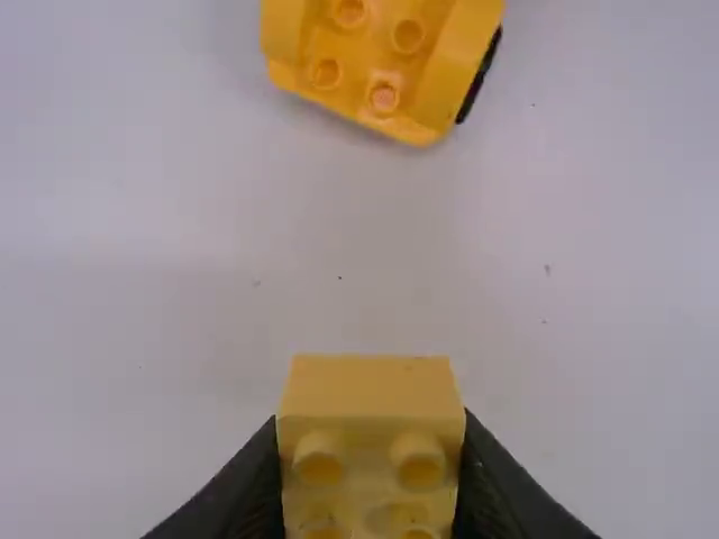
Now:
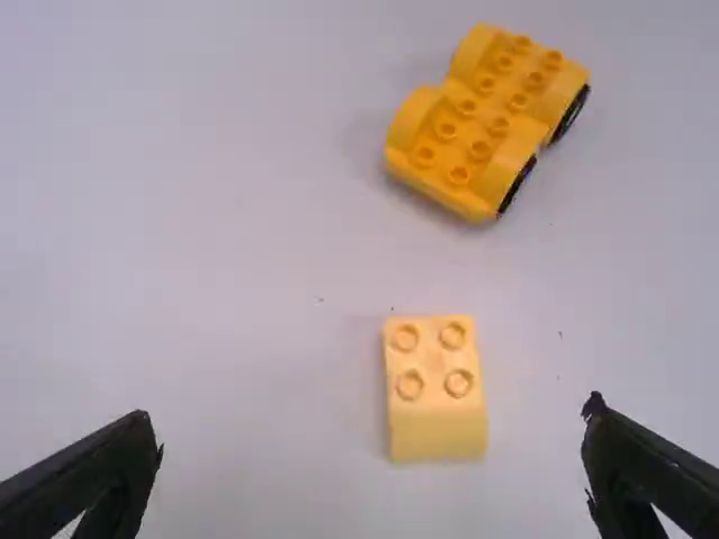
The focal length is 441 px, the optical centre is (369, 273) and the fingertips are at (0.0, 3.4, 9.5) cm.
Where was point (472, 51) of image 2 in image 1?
out of view
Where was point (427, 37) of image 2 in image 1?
out of view
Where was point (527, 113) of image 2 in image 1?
out of view
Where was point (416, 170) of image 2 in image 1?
[318, 96]
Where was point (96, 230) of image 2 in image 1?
out of view
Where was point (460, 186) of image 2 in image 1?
[389, 115]
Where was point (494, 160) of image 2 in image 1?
[437, 53]
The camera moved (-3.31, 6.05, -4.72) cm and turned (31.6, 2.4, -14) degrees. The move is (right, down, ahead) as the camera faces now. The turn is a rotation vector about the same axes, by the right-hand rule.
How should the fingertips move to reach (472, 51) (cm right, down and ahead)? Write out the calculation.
In image 1: out of view, so can't triangulate
Depth by eye: about 19.2 cm
Right of the camera = (x - centre x) * depth / focal length = (472 - 369) * 19.2 / 441 = 4.5 cm
Down from the camera = (y - centre y) * depth / focal length = (51 - 273) * 19.2 / 441 = -9.7 cm
From the fingertips = (right, down, depth) - fingertips = (4.5, -9.7, 19.2) - (0.0, 3.4, 9.5) = (4.5, -13.1, 9.7) cm
If I closed now, would that point be between the fingertips? no
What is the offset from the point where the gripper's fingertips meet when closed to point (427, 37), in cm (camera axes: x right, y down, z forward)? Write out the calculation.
In image 1: out of view, so can't triangulate
Depth by eye: about 23.6 cm
Right of the camera: about 3.2 cm
Down from the camera: about -12.8 cm
From the fingertips = (right, down, depth) - fingertips = (3.2, -12.8, 23.6) - (0.0, 3.4, 9.5) = (3.2, -16.2, 14.1) cm
If I closed now, would that point be between the fingertips? no
